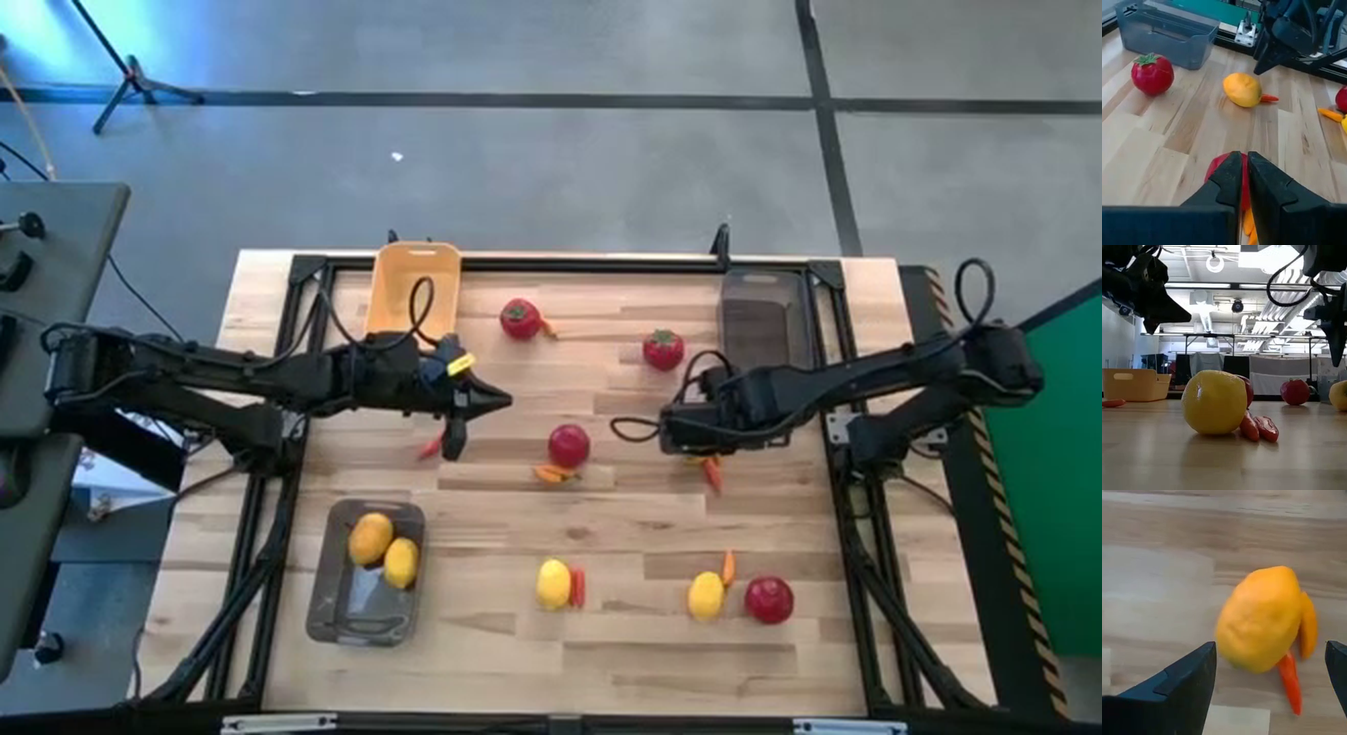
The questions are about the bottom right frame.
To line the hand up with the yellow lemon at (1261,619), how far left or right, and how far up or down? 0.7 cm left, then 0.4 cm up
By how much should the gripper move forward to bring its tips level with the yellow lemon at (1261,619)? About 3.1 cm
